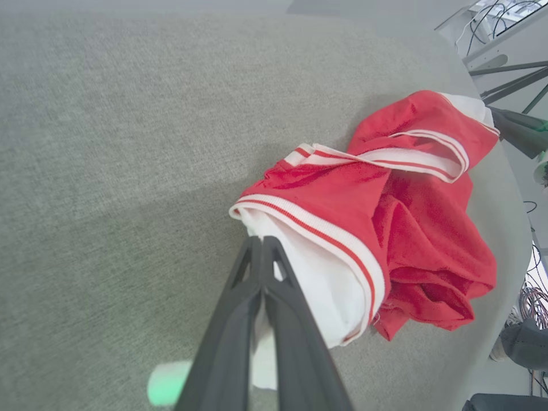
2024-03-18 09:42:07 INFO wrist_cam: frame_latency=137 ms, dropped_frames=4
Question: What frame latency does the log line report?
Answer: The log line reports a frame latency of 137 ms.

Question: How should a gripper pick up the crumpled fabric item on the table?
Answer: Pinch a raised fold firmly and lift slowly so the cloth doesn't slip or snag.

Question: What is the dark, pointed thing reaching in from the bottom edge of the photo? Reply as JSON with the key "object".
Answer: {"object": "gripper"}

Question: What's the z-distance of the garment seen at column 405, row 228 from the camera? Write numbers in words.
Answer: Two hundred twenty millimetres

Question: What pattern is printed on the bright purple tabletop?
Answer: The tabletop is plain grey, not purple.

